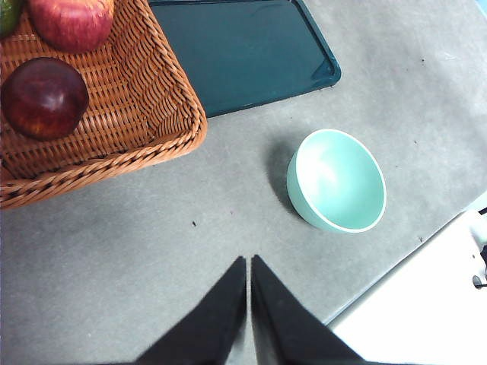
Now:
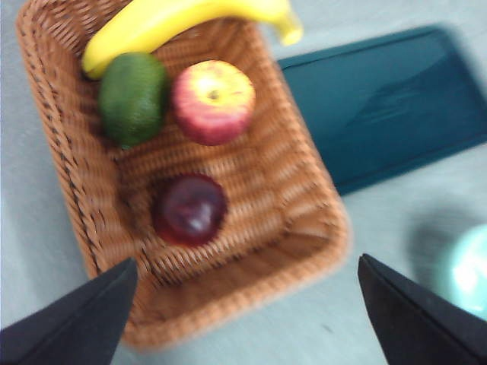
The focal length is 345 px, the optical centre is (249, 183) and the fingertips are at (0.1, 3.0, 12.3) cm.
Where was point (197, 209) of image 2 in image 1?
[52, 83]
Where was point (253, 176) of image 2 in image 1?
[117, 88]
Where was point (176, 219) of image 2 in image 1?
[27, 91]
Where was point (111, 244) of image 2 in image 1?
out of view
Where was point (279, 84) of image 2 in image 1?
out of view
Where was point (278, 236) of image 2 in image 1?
[143, 141]
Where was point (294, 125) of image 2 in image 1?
[152, 31]
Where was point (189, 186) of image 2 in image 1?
[44, 64]
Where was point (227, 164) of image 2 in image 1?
[91, 75]
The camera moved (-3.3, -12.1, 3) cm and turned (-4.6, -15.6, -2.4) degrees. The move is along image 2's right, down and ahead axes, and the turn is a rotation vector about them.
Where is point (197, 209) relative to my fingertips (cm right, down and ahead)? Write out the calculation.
In image 1: (52, 83)
Lens distortion: small
With the camera's turn undone = (52, 83) rotated by (4.6, 15.6, 2.4) degrees = (163, 59)
Parallax in y = 59 − 209 = -150 px
Pixels from centre = 59 − 183 = -124 px
Depth = (focal length × move down − pixels from centre × move ahead) ÷ parallax = (345 × (-12.1) − (-124) × 3) ÷ (-150) = (-4174.5 − (-372)) ÷ (-150) = -3802.5 ÷ (-150) = 25.4 cm
Right of the camera = (x − centre x) × depth ÷ focal length = (197 − 249) × 25.4 ÷ 345 = -3.8 cm
Down from the camera = (y − centre y) × depth ÷ focal length = (209 − 183) × 25.4 ÷ 345 = 1.9 cm
Offset = (right, down, depth) − fingertips = (-3.8, 1.9, 25.4) − (0.1, 3.0, 12.3) = (-3.9, -1.1, 13.1) cm
If I closed now, would that point be between the fingertips? no
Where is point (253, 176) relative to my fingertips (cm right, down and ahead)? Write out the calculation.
In image 1: (117, 88)
Lens distortion: small
With the camera's turn undone = (117, 88) rotated by (4.6, 15.6, 2.4) degrees = (219, 61)
Parallax in y = 61 − 176 = -115 px
Pixels from centre = 61 − 183 = -122 px
Depth = (focal length × move down − pixels from centre × move ahead) ÷ parallax = (345 × (-12.1) − (-122) × 3) ÷ (-115) = (-4174.5 − (-366)) ÷ (-115) = -3808.5 ÷ (-115) = 33.1 cm
Right of the camera = (x − centre x) × depth ÷ focal length = (253 − 249) × 33.1 ÷ 345 = 0.4 cm
Down from the camera = (y − centre y) × depth ÷ focal length = (176 − 183) × 33.1 ÷ 345 = -0.7 cm
Offset = (right, down, depth) − fingertips = (0.4, -0.7, 33.1) − (0.1, 3.0, 12.3) = (0.3, -3.7, 20.8) cm
If I closed now, would that point be between the fingertips? no
